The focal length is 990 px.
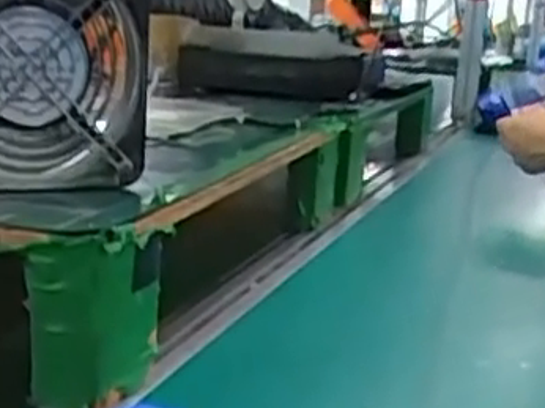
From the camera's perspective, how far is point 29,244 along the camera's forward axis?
20.51 inches

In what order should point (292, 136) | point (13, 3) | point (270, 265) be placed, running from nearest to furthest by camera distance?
point (13, 3), point (270, 265), point (292, 136)

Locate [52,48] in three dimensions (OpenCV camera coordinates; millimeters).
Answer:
(-136, -96, 613)

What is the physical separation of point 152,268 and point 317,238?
17.39 inches

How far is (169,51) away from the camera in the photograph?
4.826 feet

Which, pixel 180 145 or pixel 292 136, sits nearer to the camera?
pixel 180 145

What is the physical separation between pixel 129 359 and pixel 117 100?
16.3cm

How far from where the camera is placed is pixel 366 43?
2.33 m

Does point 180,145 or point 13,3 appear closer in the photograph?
point 13,3

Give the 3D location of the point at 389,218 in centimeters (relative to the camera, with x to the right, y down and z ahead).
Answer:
(13.6, 1.7, 115.6)

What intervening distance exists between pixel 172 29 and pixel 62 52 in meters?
0.80

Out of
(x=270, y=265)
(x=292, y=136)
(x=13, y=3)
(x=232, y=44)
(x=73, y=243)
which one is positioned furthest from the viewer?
(x=232, y=44)

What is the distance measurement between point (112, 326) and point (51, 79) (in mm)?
167

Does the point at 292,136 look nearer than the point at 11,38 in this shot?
No

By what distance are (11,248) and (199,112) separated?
1.824 feet

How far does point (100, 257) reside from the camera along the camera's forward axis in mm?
519

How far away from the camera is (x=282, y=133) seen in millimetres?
990

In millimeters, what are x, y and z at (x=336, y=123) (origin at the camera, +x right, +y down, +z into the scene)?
(68, -86, 1079)

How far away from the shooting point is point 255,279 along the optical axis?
85.7cm

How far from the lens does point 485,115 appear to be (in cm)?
211.0

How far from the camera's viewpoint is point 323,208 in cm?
115.6

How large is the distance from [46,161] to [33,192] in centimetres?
2.2

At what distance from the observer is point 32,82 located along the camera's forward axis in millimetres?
611
